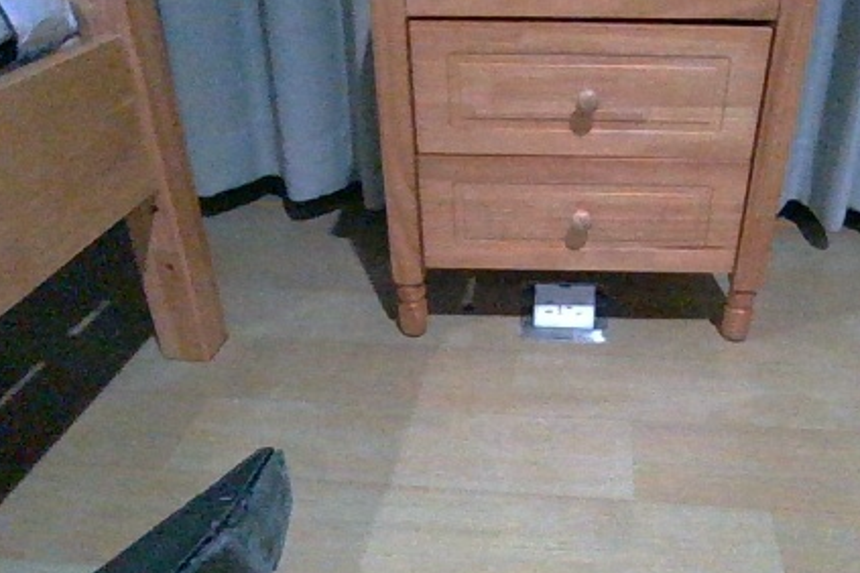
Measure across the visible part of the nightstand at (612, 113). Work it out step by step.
True size: about 44.1 cm
Endpoints: (379, 109), (796, 117)
Apparent size = sqrt((796 - 379)^2 + (117 - 109)^2) = 417 px
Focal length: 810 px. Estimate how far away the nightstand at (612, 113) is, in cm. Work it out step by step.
Depth = focal length * true size / apparent size = 810 * 44.1 / 417 = 85.7 cm
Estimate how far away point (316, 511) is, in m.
0.796
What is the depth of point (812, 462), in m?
0.860
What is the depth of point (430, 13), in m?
0.822
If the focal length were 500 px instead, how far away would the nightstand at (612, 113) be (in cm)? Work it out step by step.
Depth = focal length * true size / apparent size = 500 * 44.1 / 417 = 52.9 cm
